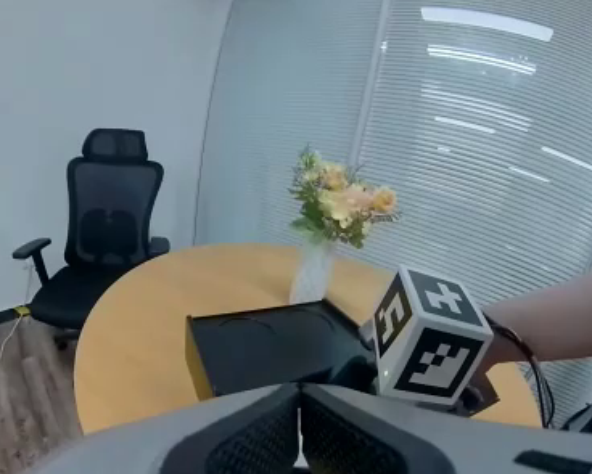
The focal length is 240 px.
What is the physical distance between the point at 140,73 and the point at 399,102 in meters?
1.541

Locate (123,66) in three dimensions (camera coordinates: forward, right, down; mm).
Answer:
(1186, -1056, -1092)

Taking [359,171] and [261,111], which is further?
[261,111]

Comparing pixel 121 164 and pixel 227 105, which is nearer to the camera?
pixel 121 164

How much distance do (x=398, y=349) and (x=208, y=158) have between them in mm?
1728

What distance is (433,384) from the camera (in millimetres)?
139

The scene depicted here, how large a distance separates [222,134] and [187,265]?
118.2cm

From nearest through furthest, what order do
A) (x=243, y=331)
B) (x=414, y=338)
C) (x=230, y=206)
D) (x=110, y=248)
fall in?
(x=414, y=338) → (x=243, y=331) → (x=110, y=248) → (x=230, y=206)

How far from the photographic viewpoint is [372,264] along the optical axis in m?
1.085

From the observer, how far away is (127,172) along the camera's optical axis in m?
1.135

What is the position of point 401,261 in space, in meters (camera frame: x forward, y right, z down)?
(1.014, 0.463, 0.100)

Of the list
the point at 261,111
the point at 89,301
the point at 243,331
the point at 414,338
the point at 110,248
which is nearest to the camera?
the point at 414,338

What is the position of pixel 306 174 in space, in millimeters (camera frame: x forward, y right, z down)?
(434, 19, -113)

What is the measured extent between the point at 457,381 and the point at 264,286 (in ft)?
1.675

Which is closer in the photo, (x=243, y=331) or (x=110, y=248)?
(x=243, y=331)

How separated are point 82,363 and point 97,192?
117.8 centimetres

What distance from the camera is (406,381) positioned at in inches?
5.53

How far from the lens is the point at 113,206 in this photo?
43.54 inches

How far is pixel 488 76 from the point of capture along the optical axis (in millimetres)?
746

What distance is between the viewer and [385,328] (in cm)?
17.6

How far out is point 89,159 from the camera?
1040 millimetres

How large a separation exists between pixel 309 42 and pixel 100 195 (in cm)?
134.5

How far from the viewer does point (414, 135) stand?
0.941 meters
